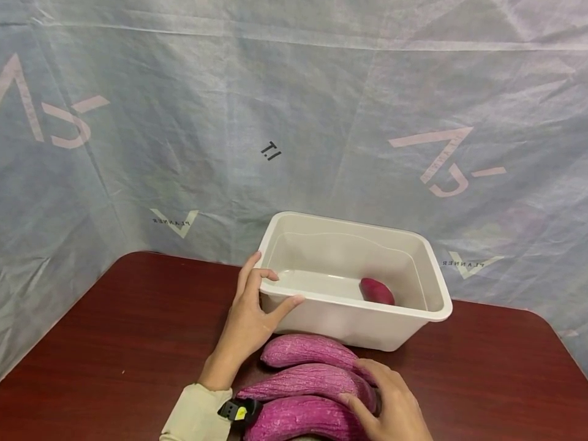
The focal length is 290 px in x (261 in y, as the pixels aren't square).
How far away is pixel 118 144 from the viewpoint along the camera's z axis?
1.650 ft

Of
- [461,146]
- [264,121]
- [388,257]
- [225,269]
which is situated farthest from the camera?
[225,269]

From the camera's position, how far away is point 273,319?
402 millimetres

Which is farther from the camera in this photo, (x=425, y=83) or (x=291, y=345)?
(x=291, y=345)

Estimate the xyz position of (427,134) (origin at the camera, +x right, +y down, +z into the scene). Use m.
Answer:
(0.200, -0.143, 0.420)

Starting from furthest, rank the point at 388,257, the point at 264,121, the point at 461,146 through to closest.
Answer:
1. the point at 388,257
2. the point at 264,121
3. the point at 461,146

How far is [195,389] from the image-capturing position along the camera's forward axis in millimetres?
348

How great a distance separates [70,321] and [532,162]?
2.753 feet

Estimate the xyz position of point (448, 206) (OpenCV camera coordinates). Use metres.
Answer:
(0.287, -0.029, 0.518)

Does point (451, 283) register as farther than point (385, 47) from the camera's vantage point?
Yes

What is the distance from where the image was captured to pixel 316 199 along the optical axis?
567mm

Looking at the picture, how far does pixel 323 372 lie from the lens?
17.60 inches

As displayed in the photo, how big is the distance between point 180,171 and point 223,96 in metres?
0.168

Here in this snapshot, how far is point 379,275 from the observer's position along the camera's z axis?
667 millimetres

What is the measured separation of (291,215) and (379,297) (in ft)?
0.881

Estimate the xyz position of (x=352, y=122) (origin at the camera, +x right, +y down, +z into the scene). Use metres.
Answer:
(0.086, -0.160, 0.421)

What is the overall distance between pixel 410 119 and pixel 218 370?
450mm

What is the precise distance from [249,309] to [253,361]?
170 millimetres

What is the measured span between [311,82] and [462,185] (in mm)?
307

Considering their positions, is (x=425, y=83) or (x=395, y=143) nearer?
(x=425, y=83)

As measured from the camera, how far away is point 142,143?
0.495 meters

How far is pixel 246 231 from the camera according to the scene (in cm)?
63.1

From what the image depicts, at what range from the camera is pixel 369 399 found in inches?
16.59
